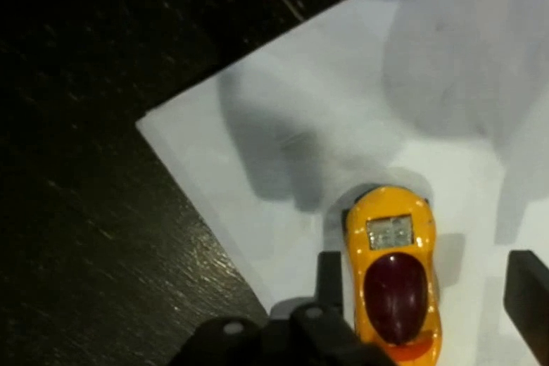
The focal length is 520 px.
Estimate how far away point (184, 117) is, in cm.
16.4
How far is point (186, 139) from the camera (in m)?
0.167
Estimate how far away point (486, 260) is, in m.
0.193
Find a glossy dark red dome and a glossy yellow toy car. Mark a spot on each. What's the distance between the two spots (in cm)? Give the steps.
Glossy dark red dome: at (394, 275), depth: about 17.3 cm
Glossy yellow toy car: at (390, 228), depth: about 17.1 cm
Offset in the image plane: about 1.6 cm
Depth offset = 17.3 - 17.1 = 0.2 cm
Distance = sqrt(offset in the image plane^2 + depth offset^2) = sqrt(1.6^2 + 0.2^2) = 1.6 cm
